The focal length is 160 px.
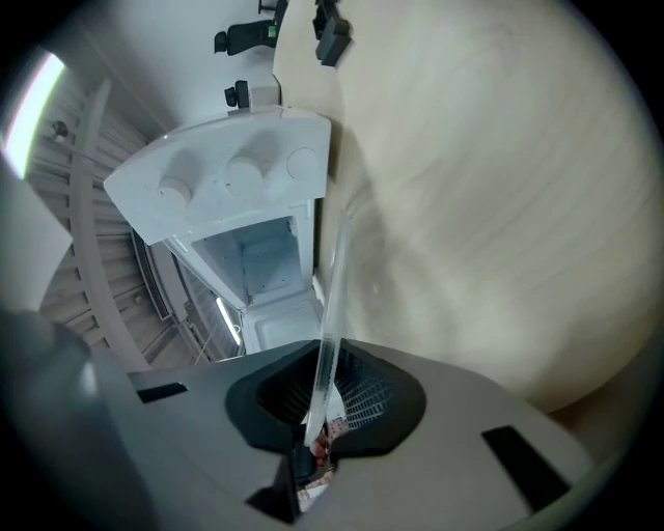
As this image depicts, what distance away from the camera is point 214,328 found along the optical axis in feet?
9.887

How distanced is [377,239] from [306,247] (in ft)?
0.634

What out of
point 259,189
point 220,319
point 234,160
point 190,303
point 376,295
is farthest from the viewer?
point 220,319

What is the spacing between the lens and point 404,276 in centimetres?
13.3

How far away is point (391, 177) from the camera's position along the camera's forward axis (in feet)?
0.369

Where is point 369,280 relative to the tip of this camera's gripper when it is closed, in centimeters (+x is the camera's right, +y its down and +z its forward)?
(5.5, -3.2, 8.4)

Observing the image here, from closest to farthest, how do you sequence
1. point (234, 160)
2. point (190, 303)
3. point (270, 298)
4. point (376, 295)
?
point (234, 160)
point (376, 295)
point (270, 298)
point (190, 303)

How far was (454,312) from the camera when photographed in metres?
0.092

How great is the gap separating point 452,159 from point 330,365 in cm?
14.9

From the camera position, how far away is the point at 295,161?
0.144m

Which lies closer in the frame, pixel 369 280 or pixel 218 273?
pixel 369 280

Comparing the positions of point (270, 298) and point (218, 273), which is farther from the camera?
point (270, 298)

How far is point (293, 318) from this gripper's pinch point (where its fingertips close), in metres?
0.357

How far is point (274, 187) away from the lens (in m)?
0.159

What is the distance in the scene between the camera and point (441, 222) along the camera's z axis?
0.287ft

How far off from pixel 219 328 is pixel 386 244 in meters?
4.565

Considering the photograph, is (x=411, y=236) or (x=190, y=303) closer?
(x=411, y=236)

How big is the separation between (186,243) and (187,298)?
3.157 m

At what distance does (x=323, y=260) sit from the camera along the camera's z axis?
0.361m

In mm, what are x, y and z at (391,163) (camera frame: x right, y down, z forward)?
(48, -79, 107)

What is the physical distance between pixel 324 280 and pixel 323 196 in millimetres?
251

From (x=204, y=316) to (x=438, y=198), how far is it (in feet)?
12.696

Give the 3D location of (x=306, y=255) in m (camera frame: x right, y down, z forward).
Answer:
(-0.054, -0.018, 0.343)

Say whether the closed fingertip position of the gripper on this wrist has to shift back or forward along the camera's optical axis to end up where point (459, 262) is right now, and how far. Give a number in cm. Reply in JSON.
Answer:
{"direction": "back", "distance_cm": 2.4}

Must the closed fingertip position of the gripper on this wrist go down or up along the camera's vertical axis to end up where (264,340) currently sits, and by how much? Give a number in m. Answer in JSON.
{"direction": "down", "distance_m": 0.160}

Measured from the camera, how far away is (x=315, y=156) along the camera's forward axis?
14.9 centimetres

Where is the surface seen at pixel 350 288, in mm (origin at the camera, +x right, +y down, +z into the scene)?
(31, 41, 252)
